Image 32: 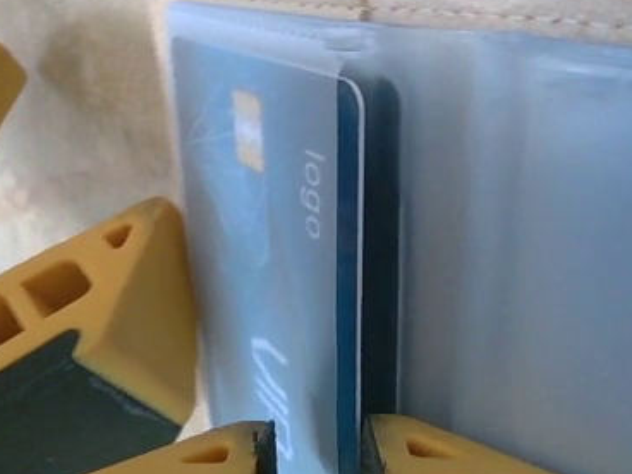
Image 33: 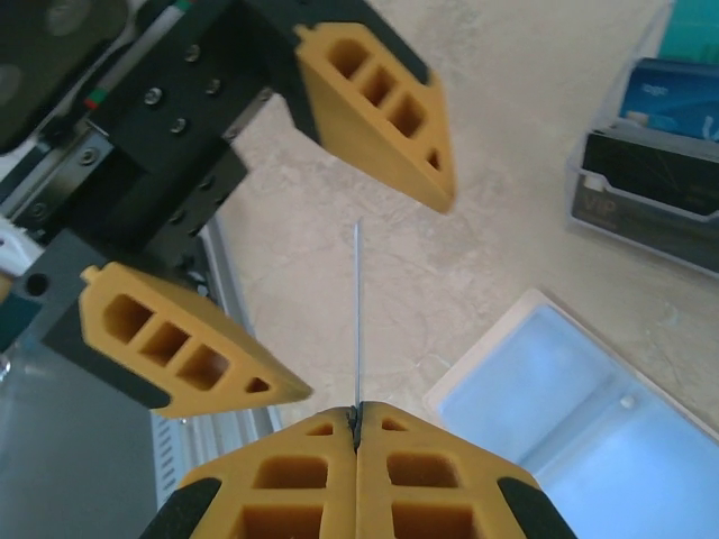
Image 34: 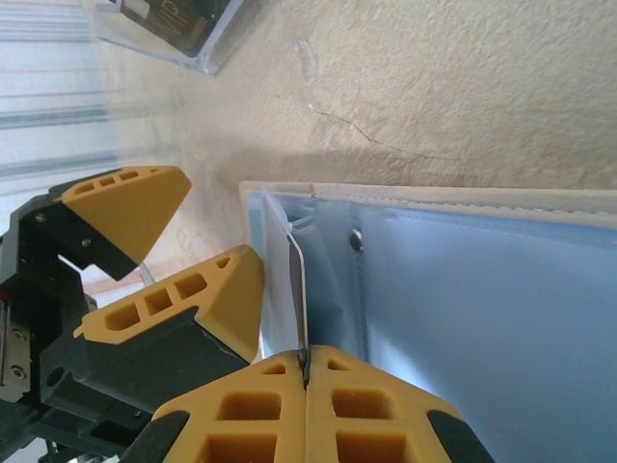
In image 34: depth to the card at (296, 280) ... 4 in
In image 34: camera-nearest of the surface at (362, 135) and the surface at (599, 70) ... the surface at (599, 70)
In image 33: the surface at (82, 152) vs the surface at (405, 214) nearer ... the surface at (82, 152)
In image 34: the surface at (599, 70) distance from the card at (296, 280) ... 3 in
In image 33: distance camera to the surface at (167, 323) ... 4 in
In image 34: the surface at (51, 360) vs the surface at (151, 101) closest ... the surface at (51, 360)
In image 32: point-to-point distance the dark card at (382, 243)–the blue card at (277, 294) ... 1 in
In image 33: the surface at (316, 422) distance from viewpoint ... 3 in
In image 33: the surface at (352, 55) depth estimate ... 5 in
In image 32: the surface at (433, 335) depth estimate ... 3 in
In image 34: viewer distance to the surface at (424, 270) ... 3 in
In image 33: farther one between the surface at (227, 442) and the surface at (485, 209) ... the surface at (227, 442)
